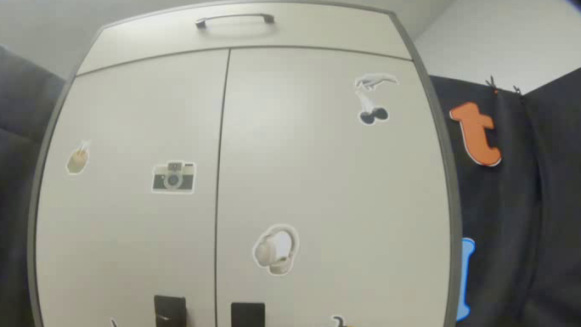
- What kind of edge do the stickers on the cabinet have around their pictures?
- The stickers have a pale, whitish outline around their pictures.
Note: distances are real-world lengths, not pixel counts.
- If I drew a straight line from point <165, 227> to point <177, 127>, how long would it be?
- 11.4 cm
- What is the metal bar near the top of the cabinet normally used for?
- It is a handle, used for pulling open the top panel or drawer.
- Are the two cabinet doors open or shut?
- Both shut
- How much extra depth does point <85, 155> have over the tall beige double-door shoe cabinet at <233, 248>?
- 3.5 cm
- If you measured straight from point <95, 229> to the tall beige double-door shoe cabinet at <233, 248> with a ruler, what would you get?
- 15.1 cm
